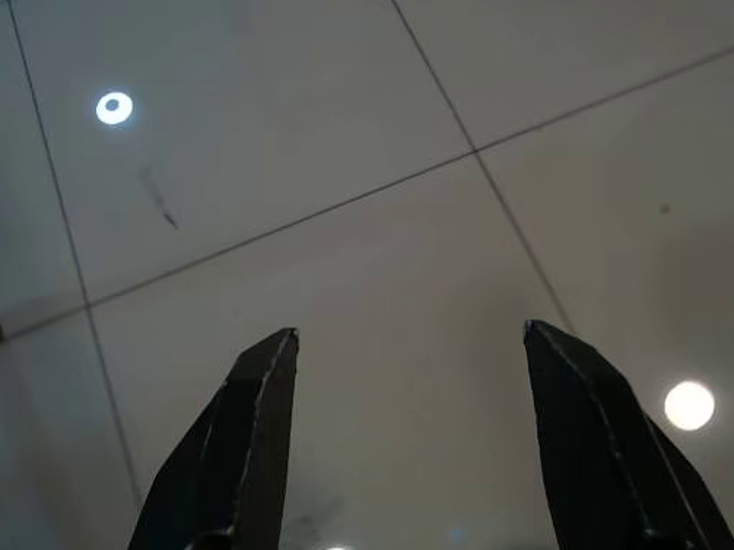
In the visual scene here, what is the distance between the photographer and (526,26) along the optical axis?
2.938 ft

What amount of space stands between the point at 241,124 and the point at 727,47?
2.344 feet

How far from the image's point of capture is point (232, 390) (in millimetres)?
88

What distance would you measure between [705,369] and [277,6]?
80.4 cm

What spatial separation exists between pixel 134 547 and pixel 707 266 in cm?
87.7

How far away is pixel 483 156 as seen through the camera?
33.28 inches

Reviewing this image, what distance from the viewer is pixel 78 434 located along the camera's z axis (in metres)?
0.775

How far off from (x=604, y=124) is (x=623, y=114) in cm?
3.2

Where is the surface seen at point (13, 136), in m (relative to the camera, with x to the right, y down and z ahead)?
(-0.531, -0.208, 0.898)

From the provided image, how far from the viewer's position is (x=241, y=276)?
814 mm

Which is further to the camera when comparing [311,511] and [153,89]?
[153,89]

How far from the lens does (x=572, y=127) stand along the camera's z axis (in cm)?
85.1

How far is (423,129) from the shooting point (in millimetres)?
860

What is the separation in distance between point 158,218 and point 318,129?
0.260m

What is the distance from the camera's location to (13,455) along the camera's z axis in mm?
780

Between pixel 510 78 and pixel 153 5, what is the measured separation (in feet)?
1.874

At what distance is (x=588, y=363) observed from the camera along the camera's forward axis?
0.309 ft

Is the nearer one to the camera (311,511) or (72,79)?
(311,511)

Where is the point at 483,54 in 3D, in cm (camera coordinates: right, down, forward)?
(17.3, -32.6, 88.7)

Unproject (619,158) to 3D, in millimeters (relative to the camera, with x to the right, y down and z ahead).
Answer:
(353, -163, 839)
